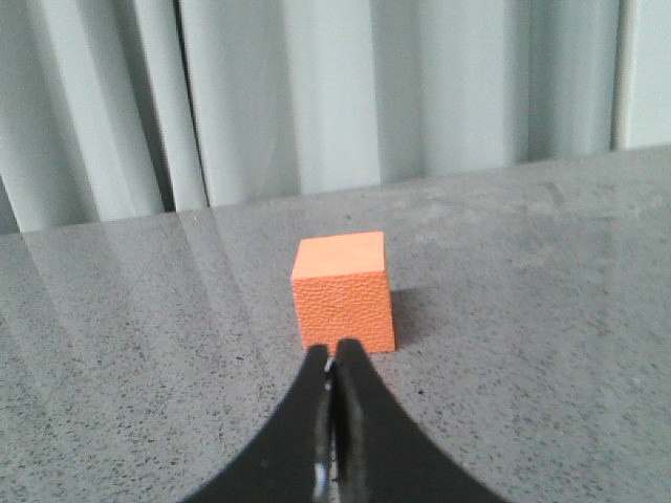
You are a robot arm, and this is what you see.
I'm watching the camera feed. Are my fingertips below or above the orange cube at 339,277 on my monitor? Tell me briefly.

The fingertips appear below the orange cube at 339,277 in the photo.

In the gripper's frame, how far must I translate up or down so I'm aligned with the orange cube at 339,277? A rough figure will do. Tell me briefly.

Move the gripper 6 cm down.

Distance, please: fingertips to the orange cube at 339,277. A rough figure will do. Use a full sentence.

The orange cube at 339,277 sits 19 cm from the gripper's fingertips.

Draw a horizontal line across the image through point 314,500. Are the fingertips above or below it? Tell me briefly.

The fingertips appear above point 314,500 in the image.

